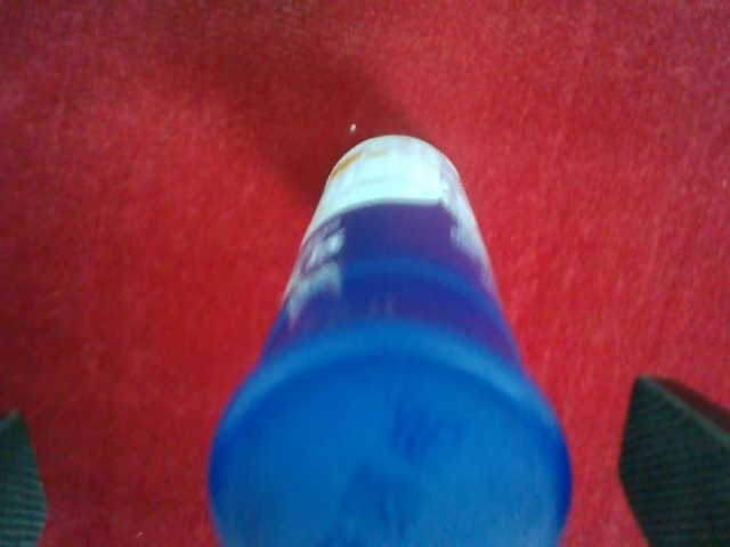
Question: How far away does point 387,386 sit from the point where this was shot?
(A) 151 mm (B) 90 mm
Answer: (B) 90 mm

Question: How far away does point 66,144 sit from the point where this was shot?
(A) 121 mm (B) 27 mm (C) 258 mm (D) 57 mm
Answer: (C) 258 mm

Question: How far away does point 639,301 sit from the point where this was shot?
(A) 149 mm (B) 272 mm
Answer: (B) 272 mm

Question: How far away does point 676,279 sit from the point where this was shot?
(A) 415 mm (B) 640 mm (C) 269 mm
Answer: (C) 269 mm

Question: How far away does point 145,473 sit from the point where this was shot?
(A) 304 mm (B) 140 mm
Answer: (A) 304 mm

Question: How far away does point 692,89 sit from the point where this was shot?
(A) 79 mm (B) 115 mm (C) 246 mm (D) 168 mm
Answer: (C) 246 mm

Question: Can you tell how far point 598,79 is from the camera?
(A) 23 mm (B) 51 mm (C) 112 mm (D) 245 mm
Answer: (D) 245 mm

